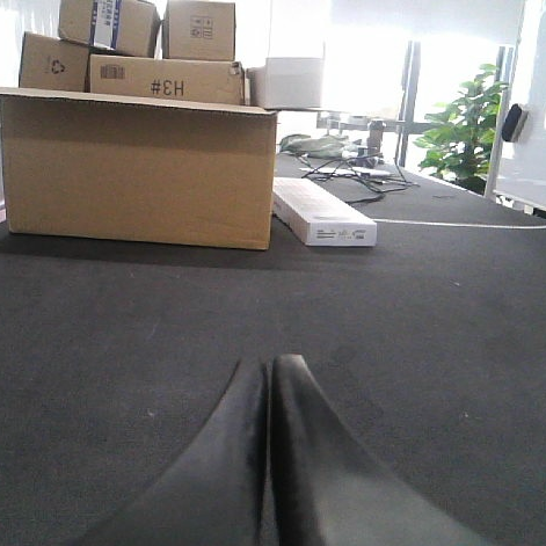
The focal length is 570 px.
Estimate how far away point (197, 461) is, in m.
0.078
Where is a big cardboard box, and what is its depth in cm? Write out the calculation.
Pixel: (111, 167)
Edges: (2, 159), (272, 178)
Span in the image = √((272 − 2)² + (178 − 159)²) = 271 px
Physical span ≈ 43.8 cm
Distance from the camera = focal length × physical span / span in the image = 570 × 43.8 / 271 = 92.1 cm
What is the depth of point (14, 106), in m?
0.911
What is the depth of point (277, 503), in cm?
9.0
